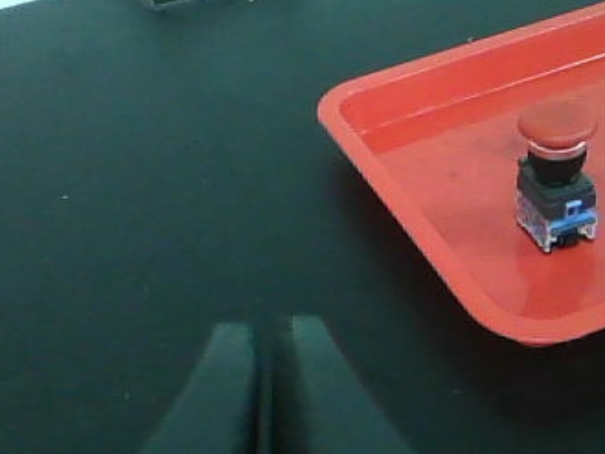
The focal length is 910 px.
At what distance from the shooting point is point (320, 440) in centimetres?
8.9

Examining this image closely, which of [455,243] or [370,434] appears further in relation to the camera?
[455,243]

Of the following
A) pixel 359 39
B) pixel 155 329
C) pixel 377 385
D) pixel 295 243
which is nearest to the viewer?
pixel 377 385

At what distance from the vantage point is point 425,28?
72.0cm

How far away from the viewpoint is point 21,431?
452 mm

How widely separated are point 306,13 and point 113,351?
1.287 ft

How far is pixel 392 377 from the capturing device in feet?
1.47

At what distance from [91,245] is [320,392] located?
0.48 m

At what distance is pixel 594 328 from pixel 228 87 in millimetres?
364

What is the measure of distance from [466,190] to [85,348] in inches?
9.33

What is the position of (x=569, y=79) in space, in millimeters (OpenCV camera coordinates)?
(183, -102, 629)

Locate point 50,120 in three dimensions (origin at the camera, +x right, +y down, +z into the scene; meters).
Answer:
(-0.192, -0.081, 0.686)

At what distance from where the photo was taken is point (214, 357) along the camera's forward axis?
0.12 meters

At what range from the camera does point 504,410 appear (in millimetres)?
425

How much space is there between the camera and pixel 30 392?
1.541ft

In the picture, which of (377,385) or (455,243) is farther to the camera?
(455,243)

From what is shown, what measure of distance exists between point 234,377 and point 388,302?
39.0cm

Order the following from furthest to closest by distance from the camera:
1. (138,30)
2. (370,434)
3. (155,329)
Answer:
(138,30)
(155,329)
(370,434)

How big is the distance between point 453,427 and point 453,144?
22.1cm

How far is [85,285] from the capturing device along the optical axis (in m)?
0.53

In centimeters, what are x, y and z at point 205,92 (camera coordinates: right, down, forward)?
(-7.4, -10.3, 68.9)

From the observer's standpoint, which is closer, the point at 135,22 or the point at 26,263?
the point at 26,263

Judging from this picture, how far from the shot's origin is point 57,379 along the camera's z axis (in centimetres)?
47.5
